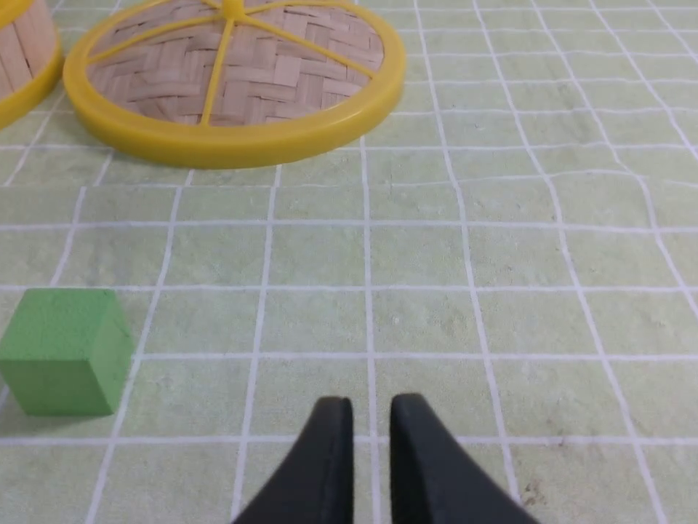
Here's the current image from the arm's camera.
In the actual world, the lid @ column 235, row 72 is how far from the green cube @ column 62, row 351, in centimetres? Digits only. 22
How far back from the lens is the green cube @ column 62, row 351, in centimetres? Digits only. 23
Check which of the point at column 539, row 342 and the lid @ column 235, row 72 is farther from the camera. lid @ column 235, row 72
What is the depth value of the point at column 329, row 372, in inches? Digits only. 10
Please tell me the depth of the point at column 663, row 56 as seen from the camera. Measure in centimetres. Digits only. 47
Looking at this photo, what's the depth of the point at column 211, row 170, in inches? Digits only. 14
